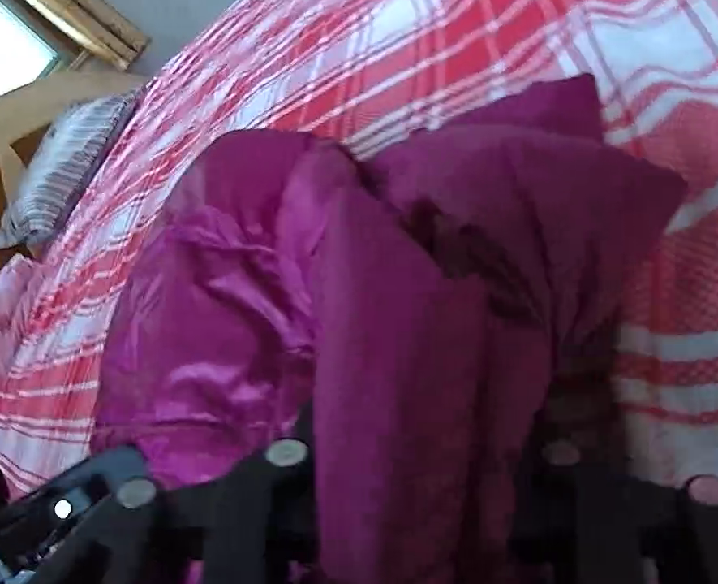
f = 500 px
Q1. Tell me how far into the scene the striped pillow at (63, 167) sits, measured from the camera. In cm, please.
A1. 126.3 cm

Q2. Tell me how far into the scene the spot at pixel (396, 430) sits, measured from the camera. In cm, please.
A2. 8.2 cm

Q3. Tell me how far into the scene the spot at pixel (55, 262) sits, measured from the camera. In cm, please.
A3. 97.6 cm

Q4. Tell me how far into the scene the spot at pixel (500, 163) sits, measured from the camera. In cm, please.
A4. 11.9 cm

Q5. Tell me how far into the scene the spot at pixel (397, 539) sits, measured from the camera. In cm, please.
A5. 7.5 cm

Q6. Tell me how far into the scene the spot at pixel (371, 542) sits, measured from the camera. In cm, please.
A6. 7.4 cm

